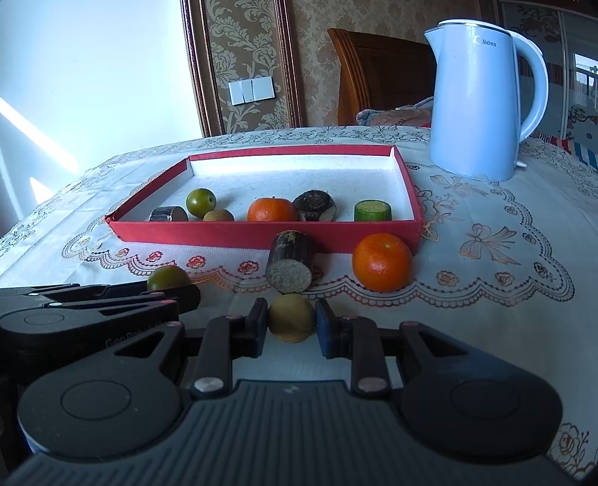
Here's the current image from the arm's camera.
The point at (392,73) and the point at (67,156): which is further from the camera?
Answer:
the point at (392,73)
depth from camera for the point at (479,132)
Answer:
approximately 29.9 centimetres
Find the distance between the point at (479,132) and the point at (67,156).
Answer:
approximately 117.9 centimetres
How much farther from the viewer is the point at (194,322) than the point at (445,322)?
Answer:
approximately 2.7 centimetres
